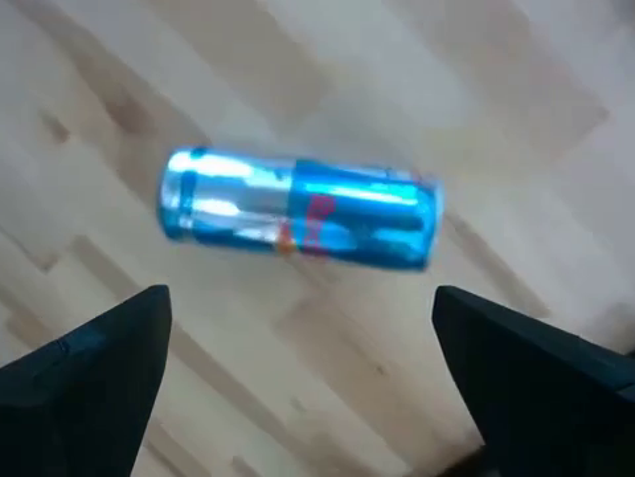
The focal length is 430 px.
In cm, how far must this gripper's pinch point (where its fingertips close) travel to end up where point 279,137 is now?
15.8

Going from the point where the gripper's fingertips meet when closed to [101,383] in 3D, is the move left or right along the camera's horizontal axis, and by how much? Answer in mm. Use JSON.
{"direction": "left", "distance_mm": 34}

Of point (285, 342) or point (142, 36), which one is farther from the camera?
point (285, 342)

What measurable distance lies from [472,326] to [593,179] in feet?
0.644

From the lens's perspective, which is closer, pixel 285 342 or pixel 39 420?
pixel 39 420

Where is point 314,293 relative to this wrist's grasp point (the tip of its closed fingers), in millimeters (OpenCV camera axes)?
(-2, 16, 160)

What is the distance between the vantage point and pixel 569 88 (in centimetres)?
23.5

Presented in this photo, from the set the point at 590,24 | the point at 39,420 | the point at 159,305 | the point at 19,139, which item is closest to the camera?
the point at 39,420

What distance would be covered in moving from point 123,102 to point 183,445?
23.8cm

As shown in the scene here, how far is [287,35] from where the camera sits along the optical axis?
233mm

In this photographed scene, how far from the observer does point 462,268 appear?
0.261 m

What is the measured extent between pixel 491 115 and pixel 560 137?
0.123ft

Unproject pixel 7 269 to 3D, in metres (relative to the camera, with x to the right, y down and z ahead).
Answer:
(-0.213, 0.021, 0.275)

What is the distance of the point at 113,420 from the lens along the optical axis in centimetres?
7.2

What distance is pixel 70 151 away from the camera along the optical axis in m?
0.254

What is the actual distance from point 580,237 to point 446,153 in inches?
3.47

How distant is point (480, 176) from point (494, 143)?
0.019 metres

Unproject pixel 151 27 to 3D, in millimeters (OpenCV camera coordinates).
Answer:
(-94, -120, 234)

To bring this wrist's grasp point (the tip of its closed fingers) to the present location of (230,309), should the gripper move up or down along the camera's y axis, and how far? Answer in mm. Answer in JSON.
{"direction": "down", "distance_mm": 28}

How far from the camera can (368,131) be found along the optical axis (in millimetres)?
245

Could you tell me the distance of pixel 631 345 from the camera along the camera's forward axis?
0.878 ft

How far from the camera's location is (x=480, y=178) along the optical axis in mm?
248

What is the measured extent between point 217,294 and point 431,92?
173 millimetres

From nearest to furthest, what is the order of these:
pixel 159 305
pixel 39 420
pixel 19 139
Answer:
pixel 39 420 < pixel 159 305 < pixel 19 139

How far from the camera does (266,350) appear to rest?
0.280 m

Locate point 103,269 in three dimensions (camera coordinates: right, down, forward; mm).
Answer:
(-141, 21, 272)

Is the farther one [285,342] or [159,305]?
[285,342]
